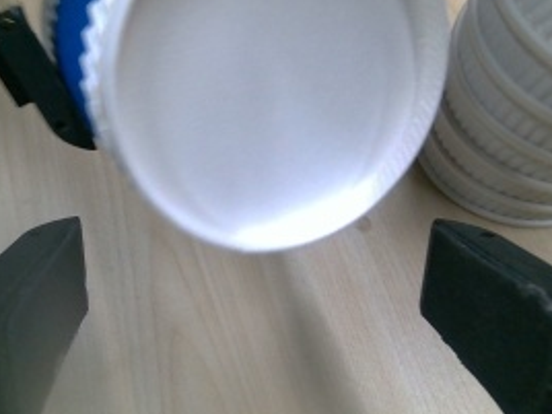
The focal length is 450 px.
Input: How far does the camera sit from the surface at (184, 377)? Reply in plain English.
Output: Along the camera's viewing axis, the surface at (184, 377) is 0.157 m out.
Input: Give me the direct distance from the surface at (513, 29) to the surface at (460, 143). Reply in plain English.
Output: Taking depth into account, the surface at (513, 29) and the surface at (460, 143) are 0.045 m apart.
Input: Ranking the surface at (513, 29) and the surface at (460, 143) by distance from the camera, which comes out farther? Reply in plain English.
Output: Of the surface at (513, 29) and the surface at (460, 143), the camera is farther from the surface at (460, 143).
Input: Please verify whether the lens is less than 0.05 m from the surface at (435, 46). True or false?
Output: False
